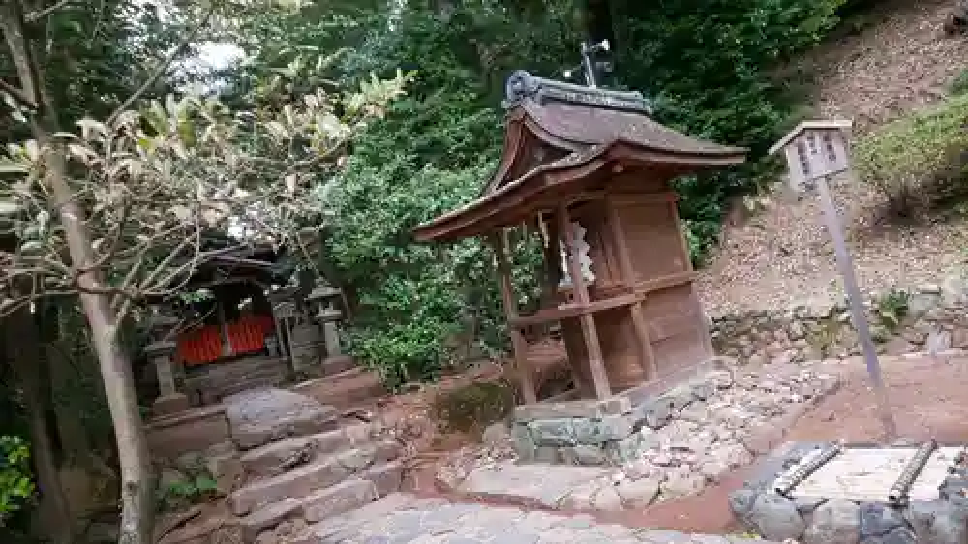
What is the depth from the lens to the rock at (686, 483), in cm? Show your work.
Opposite edges: (660, 489), (705, 477)
Real span across the line of sight ≈ 38.5 cm
Span in pixels = √((705 − 660)² + (489 − 477)²) = 47 px
Focal length ≈ 600 px
Depth = focal length × real span ÷ span in pixels = 600 × 38.5 ÷ 47 = 491.5 cm
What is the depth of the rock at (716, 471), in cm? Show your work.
Opposite edges: (705, 478), (725, 461)
Real span across the line of sight ≈ 22.5 cm
Span in pixels = √((725 − 705)² + (478 − 461)²) = 26 px
Depth = focal length × real span ÷ span in pixels = 600 × 22.5 ÷ 26 = 519.2 cm
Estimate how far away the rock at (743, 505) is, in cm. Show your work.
Opposite edges: (743, 487), (743, 518)
Real span across the line of sight ≈ 20.9 cm
Span in pixels = 518 − 487 = 31 px
Depth = focal length × real span ÷ span in pixels = 600 × 20.9 ÷ 31 = 404.5 cm
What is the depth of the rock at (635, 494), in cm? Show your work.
Opposite edges: (618, 494), (660, 487)
Real span across the line of sight ≈ 35.4 cm
Span in pixels = √((660 − 618)² + (494 − 487)²) = 43 px
Depth = focal length × real span ÷ span in pixels = 600 × 35.4 ÷ 43 = 494.0 cm
